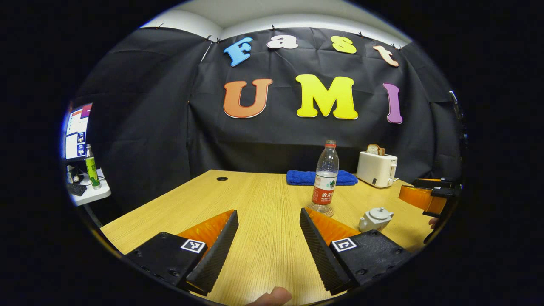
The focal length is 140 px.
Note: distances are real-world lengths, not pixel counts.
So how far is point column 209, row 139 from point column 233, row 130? 16.1 centimetres
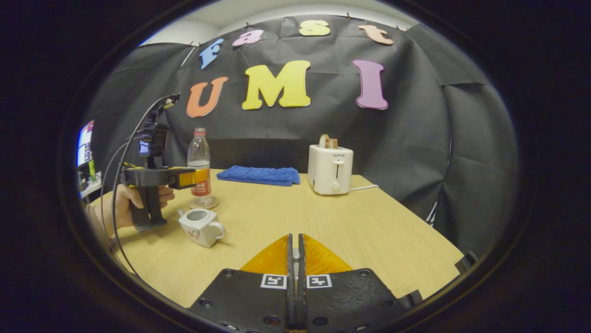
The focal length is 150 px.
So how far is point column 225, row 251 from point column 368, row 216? 34.2 centimetres
